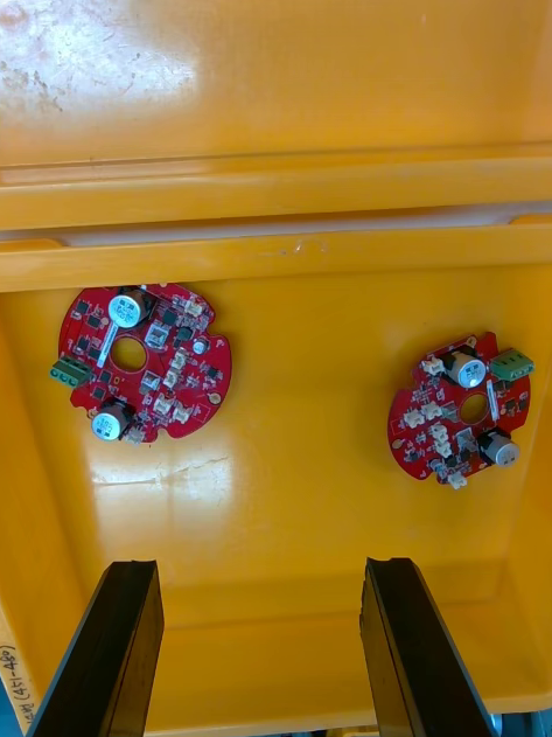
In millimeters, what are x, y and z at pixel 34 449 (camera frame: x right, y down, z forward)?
(-139, 46, 261)

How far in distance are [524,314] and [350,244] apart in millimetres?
140

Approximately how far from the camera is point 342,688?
30.2cm

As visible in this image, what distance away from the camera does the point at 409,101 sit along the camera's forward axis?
0.20 metres

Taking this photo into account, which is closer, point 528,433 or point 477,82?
point 477,82

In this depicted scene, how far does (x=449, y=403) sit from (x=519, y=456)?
0.247 feet

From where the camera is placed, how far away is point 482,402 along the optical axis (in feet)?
0.88

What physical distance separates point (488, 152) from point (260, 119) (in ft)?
0.35

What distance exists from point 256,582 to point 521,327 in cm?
23.9

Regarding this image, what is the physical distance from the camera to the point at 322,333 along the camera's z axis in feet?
0.81

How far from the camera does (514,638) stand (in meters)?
0.32

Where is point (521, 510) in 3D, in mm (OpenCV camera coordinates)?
(163, 95, 309)

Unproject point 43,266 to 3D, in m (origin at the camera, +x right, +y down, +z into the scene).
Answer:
(-0.083, -0.036, 0.160)

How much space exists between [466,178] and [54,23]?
0.578ft

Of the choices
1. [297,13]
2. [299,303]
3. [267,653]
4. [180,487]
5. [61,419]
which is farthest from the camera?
[267,653]

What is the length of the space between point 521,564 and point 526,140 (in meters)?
0.27

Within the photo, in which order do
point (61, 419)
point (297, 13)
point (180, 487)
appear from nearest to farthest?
point (297, 13) → point (61, 419) → point (180, 487)

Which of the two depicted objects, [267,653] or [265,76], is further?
[267,653]

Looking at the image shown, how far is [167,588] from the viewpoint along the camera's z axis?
1.053 feet

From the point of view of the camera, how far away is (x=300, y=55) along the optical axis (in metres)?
0.19

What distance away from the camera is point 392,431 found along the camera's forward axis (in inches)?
10.20

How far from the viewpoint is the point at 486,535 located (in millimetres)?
322

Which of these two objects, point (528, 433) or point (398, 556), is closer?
point (528, 433)
